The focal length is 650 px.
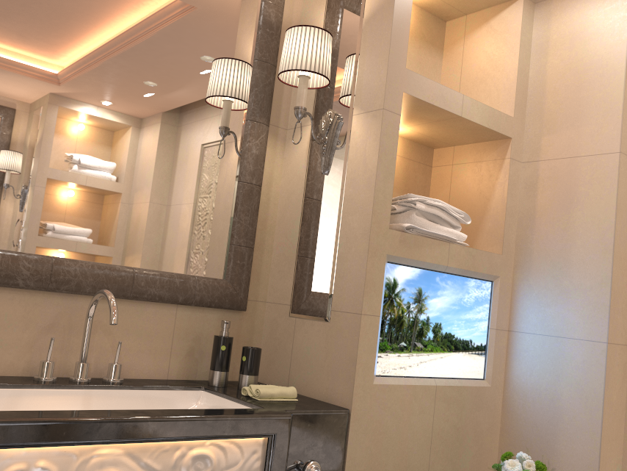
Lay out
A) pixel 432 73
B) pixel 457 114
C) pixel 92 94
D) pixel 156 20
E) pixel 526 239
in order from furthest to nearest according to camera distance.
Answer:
pixel 432 73 > pixel 526 239 > pixel 457 114 > pixel 156 20 > pixel 92 94

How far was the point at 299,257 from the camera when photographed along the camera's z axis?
223 centimetres

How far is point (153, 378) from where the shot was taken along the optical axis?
6.77ft

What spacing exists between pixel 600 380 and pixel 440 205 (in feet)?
2.52

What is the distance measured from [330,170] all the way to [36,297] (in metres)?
1.00

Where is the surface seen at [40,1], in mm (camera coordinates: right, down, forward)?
(-776, -667, 1829)

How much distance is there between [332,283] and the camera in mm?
2088

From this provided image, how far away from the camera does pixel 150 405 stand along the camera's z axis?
191 cm

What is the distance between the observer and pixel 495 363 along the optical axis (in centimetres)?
239

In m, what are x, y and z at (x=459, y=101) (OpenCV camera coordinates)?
(0.51, -0.47, 2.27)

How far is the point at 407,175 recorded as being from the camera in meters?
2.65

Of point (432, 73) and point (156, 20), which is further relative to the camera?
point (432, 73)

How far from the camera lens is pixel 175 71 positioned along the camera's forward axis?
2099 millimetres

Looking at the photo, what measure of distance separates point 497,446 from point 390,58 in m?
1.43

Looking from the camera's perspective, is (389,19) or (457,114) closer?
(389,19)

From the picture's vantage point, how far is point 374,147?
80.1 inches

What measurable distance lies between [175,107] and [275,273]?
0.68m

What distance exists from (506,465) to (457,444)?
0.24m

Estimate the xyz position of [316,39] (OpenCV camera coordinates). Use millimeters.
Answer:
(8, -626, 2076)

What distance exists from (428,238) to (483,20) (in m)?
1.06

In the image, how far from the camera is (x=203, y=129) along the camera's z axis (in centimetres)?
216

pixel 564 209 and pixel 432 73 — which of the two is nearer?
pixel 564 209

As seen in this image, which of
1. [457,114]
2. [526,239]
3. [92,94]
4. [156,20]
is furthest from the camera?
[526,239]
